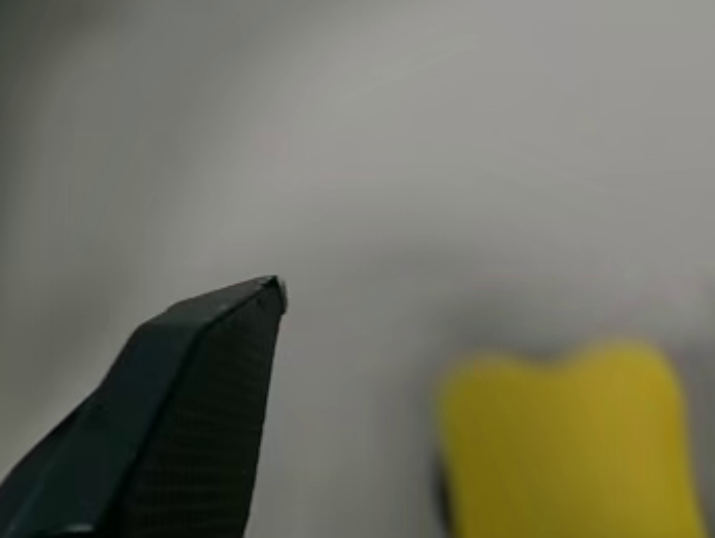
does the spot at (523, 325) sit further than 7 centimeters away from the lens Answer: Yes.
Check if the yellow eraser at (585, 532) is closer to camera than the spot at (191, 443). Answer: No.
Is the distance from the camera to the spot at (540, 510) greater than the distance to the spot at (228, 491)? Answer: Yes.
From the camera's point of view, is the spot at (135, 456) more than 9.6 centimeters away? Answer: No.
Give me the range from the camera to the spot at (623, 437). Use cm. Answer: About 11.0 centimeters.
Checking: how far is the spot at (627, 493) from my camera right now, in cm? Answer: It's 10.7 centimeters away.
